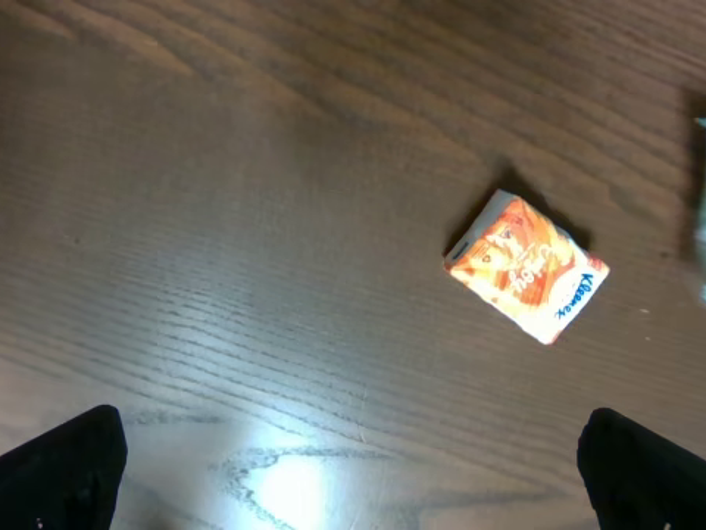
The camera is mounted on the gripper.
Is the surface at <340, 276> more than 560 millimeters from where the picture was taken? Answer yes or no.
no

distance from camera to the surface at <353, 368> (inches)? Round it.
about 11 inches

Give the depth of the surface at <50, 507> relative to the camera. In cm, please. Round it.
about 8 centimeters

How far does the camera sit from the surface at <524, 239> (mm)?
about 246 millimeters

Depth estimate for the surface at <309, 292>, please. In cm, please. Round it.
about 27 centimeters

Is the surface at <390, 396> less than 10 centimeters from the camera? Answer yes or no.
no

